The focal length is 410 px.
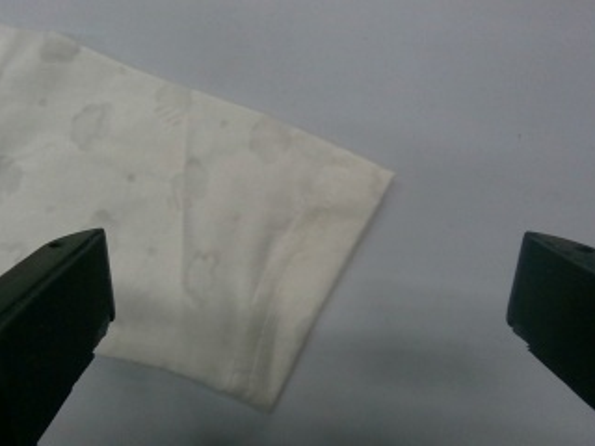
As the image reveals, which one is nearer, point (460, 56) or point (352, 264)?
point (352, 264)

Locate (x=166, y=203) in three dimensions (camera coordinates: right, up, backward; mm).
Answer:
(-45, 7, -137)

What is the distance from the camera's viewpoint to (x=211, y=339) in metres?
0.126

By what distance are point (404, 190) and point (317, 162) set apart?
0.104 feet

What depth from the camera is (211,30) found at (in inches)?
6.10

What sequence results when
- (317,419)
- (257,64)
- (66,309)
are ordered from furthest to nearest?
(257,64)
(317,419)
(66,309)

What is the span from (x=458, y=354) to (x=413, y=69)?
0.102m

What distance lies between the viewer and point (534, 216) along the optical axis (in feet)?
0.470

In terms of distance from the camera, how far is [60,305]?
0.226 feet

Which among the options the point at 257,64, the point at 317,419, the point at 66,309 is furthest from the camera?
the point at 257,64

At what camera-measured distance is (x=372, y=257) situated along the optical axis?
0.449 ft

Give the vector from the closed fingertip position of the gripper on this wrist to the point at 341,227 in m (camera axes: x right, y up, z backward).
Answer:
(0.013, 0.005, -0.023)

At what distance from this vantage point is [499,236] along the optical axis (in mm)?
141

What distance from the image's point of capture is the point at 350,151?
145 millimetres

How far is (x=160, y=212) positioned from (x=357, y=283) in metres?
0.071

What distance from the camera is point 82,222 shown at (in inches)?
5.32

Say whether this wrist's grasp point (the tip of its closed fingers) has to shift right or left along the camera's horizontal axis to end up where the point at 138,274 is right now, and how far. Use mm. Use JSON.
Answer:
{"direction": "left", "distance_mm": 54}

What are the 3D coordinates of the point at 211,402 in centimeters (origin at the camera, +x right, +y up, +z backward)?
(-2.7, -5.6, -12.5)

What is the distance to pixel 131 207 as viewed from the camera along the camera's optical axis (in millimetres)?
137

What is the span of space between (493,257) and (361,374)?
59mm

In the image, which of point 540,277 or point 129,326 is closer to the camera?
point 540,277

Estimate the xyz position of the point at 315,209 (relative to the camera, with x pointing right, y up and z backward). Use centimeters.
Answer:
(0.6, 0.5, -13.6)

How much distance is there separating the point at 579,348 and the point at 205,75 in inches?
5.43

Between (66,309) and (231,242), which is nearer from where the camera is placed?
(66,309)

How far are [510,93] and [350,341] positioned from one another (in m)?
0.107

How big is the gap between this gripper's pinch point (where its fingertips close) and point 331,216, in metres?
0.027

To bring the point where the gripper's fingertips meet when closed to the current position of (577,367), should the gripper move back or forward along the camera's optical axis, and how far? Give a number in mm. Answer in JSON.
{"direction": "back", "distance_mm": 34}
